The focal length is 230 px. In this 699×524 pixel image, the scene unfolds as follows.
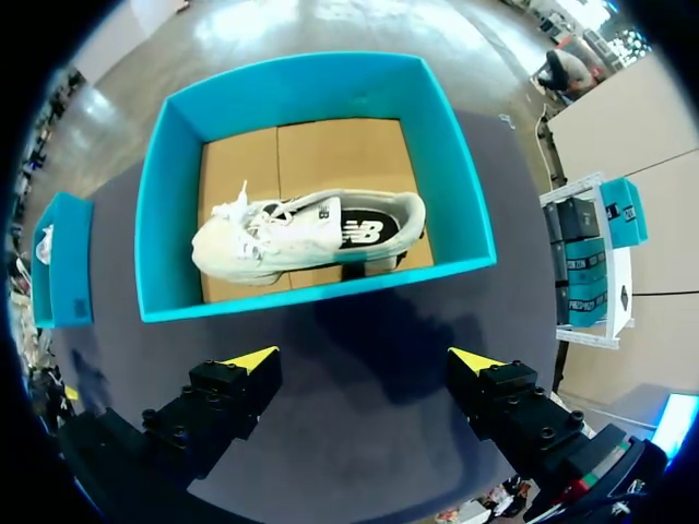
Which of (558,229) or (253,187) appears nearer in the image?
(253,187)

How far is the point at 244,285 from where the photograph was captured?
0.295 m

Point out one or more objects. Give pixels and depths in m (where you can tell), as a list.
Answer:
- teal cardboard shoebox (318, 294): 0.179 m
- white lace-up sneaker (307, 234)

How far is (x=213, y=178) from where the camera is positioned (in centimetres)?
29.3

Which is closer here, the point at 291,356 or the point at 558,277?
the point at 291,356

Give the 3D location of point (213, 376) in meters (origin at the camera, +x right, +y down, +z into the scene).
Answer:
(-0.058, 0.041, 0.067)

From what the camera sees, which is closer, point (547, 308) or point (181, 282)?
point (181, 282)

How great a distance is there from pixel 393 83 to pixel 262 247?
294 millimetres

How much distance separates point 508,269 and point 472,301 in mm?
103

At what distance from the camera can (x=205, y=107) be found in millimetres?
213

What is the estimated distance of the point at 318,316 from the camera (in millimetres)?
312

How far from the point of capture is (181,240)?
0.242 meters

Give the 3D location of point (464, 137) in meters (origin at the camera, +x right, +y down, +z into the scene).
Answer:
(0.199, -0.262, 0.373)

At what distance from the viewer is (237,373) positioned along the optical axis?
7.3 cm

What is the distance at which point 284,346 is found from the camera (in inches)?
11.86

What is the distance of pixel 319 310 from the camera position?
1.024 feet

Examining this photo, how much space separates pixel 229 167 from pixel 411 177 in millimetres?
294

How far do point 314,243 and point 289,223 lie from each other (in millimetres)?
45
